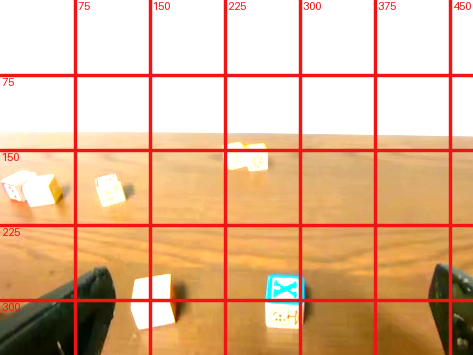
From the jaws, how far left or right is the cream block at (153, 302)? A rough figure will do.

left: 9 centimetres

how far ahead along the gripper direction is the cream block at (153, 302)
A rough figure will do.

12 centimetres

